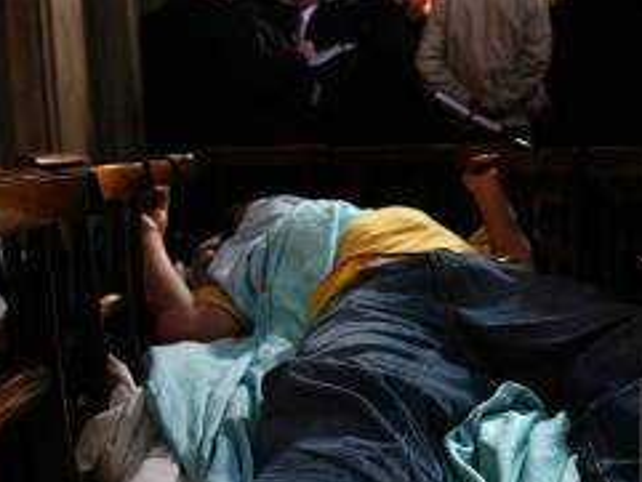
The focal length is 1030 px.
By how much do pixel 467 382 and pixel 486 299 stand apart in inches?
11.5

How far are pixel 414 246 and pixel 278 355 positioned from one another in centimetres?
42

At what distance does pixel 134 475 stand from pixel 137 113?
3307 mm

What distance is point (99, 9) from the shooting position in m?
4.87

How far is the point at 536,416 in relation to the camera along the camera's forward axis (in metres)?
1.84

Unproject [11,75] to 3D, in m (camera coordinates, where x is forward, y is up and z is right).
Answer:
(3.66, 0.54, -1.00)

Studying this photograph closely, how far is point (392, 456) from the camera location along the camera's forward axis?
156 centimetres

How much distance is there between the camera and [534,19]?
3.94 m

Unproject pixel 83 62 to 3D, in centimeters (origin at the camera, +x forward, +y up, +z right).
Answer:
(422, 68, -89)

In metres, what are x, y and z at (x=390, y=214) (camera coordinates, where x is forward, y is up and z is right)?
(2.61, 0.07, 0.18)

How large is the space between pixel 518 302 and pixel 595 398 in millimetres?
370

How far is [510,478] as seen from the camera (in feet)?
5.23

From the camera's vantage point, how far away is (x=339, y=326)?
81.1 inches

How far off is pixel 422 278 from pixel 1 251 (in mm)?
854

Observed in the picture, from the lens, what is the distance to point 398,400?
1.72 meters

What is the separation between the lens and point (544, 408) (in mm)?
1925

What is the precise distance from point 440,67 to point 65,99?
1.39 metres

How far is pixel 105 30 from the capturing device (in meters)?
4.86
